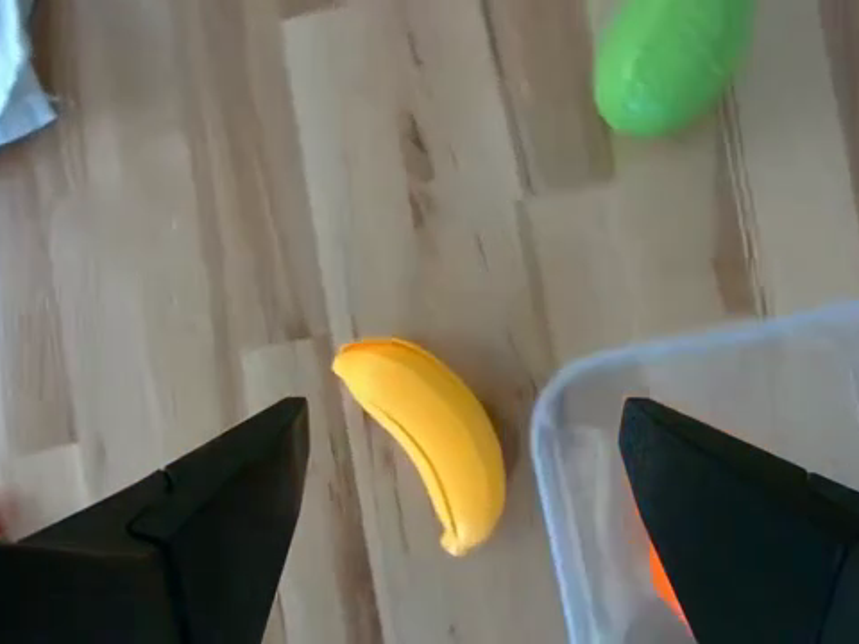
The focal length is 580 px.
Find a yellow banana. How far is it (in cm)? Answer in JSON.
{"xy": [410, 392], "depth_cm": 22.2}
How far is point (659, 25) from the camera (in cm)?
19.7
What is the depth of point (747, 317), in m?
0.228
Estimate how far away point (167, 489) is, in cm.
6.9
